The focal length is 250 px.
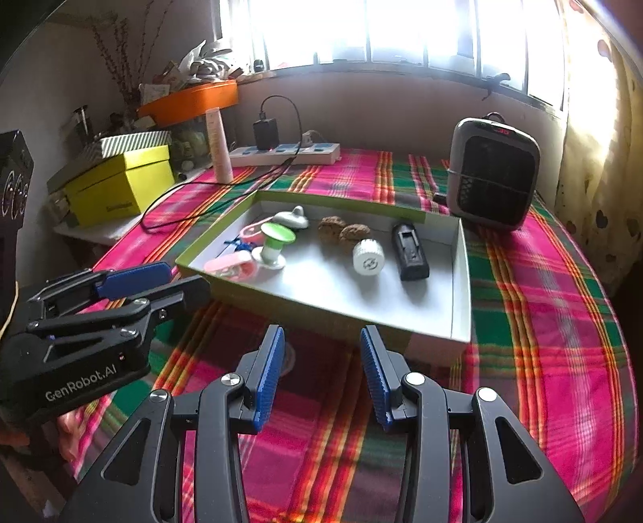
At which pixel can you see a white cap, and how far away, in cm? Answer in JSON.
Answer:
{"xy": [368, 257], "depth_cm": 20.4}

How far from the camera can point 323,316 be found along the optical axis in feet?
0.509

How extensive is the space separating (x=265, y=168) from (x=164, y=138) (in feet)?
0.879

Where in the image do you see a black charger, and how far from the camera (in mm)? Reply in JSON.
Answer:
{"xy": [410, 251], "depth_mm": 207}

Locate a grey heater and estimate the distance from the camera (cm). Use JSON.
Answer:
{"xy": [492, 173], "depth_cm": 21.7}

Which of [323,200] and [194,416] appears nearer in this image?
[194,416]

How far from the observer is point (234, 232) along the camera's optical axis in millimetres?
270

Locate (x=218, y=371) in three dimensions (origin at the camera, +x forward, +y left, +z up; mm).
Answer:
(159, 74, -74)

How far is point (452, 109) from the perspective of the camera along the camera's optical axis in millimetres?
434

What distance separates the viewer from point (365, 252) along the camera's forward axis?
7.93 inches

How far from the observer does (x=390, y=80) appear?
1.451 ft

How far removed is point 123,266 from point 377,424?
34.6 centimetres

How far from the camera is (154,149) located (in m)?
0.388

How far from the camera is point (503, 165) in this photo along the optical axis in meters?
0.205

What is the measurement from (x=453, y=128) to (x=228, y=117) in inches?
23.73

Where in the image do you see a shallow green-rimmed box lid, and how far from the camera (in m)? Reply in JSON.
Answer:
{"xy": [462, 281], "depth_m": 0.171}

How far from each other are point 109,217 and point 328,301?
512mm

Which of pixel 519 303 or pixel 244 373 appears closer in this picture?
pixel 244 373

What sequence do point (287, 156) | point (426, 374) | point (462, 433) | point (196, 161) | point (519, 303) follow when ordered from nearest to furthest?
point (462, 433) → point (426, 374) → point (519, 303) → point (287, 156) → point (196, 161)

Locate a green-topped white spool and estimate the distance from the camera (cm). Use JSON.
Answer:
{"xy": [275, 243], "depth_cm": 21.4}

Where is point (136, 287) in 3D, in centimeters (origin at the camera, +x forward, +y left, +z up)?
(13.5, 12.5, -1.2)

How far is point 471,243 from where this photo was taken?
0.244 meters
